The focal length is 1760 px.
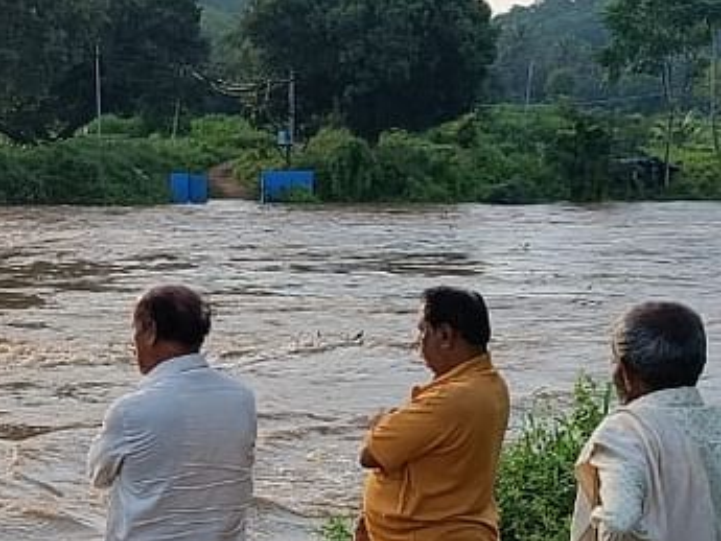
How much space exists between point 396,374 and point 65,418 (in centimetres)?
475

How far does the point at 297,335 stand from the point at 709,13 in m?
57.8

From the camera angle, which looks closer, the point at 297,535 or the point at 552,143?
the point at 297,535

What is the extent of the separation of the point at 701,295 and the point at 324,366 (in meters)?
11.2

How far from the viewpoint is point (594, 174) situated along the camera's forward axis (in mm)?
60829

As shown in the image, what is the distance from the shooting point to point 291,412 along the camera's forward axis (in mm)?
16484

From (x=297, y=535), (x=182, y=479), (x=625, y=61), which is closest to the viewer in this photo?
(x=182, y=479)

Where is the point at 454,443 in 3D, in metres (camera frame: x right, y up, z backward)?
(0.25, -0.47, -4.85)

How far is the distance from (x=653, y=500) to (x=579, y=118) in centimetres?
5939

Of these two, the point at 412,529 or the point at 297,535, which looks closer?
the point at 412,529

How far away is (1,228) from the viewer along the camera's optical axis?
42234 mm

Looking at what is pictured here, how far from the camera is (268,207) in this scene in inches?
2106

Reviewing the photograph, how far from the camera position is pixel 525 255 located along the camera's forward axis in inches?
1440

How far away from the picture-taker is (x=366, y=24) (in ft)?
210

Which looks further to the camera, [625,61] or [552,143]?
[625,61]

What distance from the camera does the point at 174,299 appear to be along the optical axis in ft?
14.5

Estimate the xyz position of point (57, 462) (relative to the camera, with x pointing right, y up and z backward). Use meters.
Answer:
(-2.29, -1.47, -13.27)

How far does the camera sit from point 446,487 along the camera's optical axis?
4866 mm

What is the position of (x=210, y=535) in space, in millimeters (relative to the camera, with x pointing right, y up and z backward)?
(-376, -669, -4434)

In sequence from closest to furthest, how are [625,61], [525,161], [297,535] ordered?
1. [297,535]
2. [525,161]
3. [625,61]

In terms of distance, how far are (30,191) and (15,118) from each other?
22.8 feet

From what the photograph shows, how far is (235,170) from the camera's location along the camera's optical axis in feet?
195

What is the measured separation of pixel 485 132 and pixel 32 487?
5345 cm
